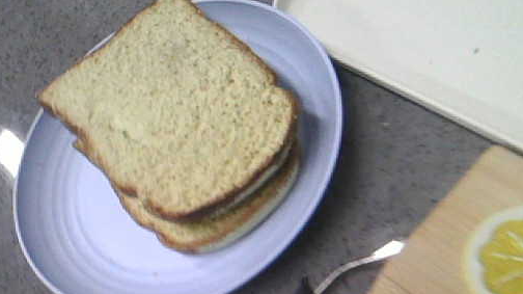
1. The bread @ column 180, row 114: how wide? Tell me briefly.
The real width of the bread @ column 180, row 114 is roughly 10.5 centimetres.
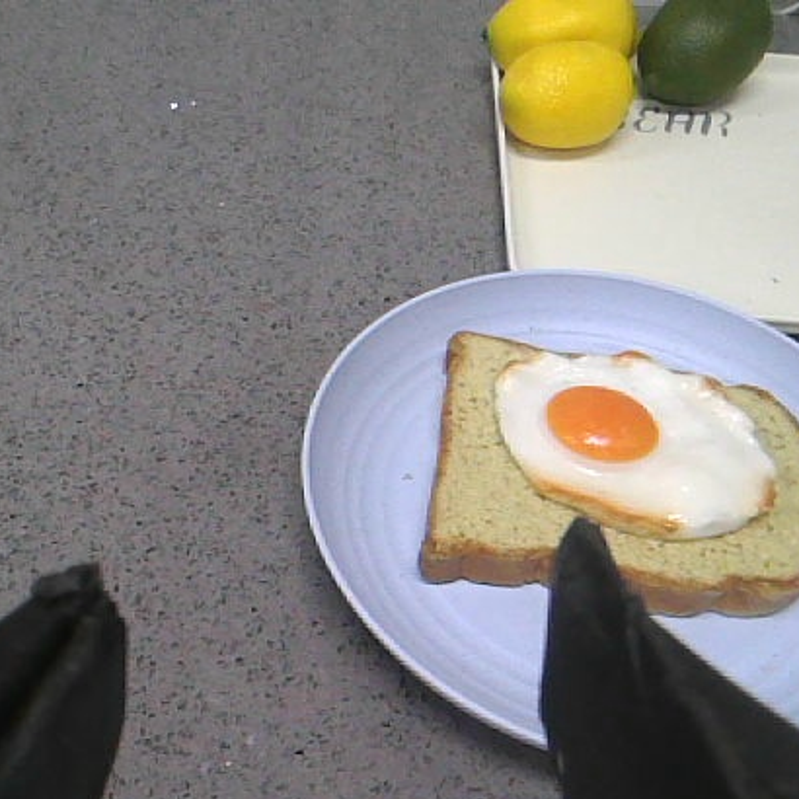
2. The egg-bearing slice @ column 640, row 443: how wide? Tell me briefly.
The real width of the egg-bearing slice @ column 640, row 443 is roughly 9.1 centimetres.
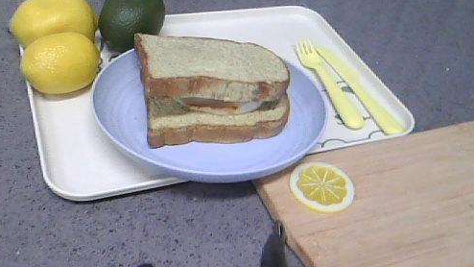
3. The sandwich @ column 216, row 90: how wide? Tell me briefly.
The real width of the sandwich @ column 216, row 90 is roughly 13.2 centimetres.
